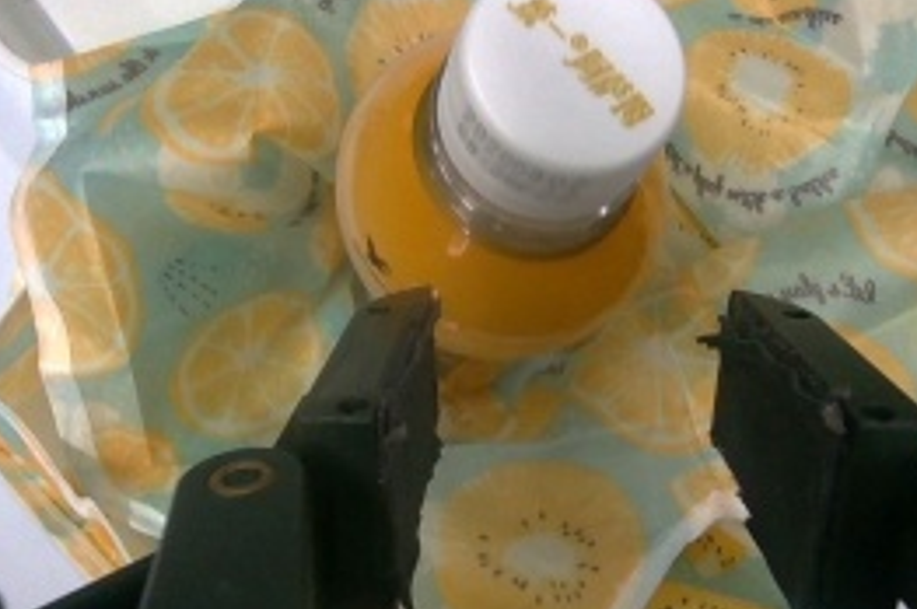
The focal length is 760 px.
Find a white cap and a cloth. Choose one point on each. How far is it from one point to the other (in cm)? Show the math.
White cap: at (561, 75), depth ≈ 9.1 cm
Cloth: at (876, 152), depth ≈ 20.3 cm
Difference across the image ≈ 9.4 cm
Depth difference = 20.3 - 9.1 = 11.2 cm
Total distance = sqrt(difference across the image^2 + depth difference^2) = sqrt(9.4^2 + 11.2^2) = 14.6 cm
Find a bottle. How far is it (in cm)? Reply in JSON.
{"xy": [505, 131], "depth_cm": 8.9}
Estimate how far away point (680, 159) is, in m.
0.221
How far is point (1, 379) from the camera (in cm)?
18.6
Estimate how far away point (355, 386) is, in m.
0.080
